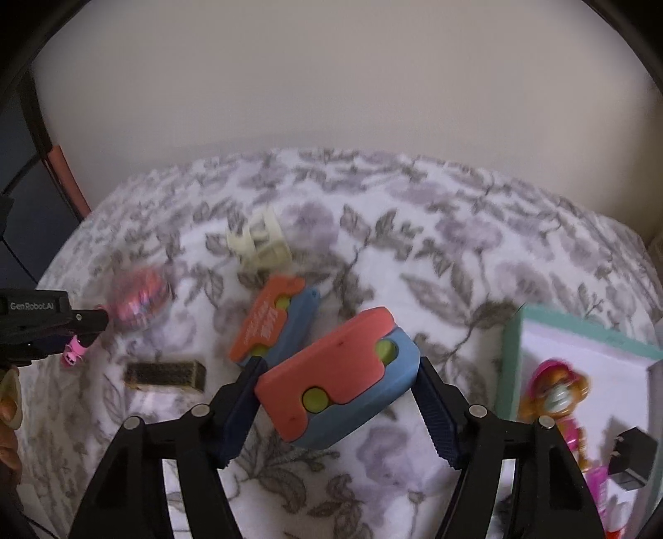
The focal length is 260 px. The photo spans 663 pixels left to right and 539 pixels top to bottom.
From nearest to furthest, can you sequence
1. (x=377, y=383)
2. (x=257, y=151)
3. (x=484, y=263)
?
(x=377, y=383), (x=484, y=263), (x=257, y=151)

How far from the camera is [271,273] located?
210 mm

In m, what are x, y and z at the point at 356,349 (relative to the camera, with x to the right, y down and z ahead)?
(0.008, 0.024, 0.104)

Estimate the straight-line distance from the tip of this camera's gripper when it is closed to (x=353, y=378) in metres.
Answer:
0.03

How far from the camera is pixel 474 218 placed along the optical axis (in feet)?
0.73

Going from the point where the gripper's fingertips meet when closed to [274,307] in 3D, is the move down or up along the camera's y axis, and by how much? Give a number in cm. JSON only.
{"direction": "up", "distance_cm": 2.7}

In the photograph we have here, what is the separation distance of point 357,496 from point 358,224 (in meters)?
0.21

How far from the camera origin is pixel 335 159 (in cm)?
32.1

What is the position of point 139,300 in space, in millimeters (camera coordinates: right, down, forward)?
(-158, 7, 161)

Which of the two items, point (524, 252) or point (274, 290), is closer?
point (274, 290)

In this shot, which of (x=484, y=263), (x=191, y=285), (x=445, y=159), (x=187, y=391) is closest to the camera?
(x=187, y=391)

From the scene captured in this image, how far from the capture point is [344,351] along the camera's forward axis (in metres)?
0.10

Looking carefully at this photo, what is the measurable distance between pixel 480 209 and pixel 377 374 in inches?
9.02

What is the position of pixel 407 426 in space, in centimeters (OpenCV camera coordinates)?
(4.1, 7.8, 13.0)

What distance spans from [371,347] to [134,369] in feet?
0.61

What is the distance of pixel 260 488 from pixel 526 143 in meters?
0.47

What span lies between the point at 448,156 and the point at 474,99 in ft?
0.33

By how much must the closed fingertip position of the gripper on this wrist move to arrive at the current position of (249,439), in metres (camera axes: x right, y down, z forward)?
(-0.055, 0.055, 0.004)

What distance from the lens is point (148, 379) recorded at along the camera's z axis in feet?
0.48

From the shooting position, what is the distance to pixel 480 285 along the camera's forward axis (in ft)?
0.59

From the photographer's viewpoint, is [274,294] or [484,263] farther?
[484,263]

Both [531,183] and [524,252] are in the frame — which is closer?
[524,252]

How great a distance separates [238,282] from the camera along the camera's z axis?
0.683 ft

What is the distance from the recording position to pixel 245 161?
36.5 centimetres

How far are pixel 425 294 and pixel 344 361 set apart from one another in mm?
104

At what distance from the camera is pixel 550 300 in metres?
0.16

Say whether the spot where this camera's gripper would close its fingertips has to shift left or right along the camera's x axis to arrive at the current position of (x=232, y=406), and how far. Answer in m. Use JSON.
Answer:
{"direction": "left", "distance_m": 0.037}
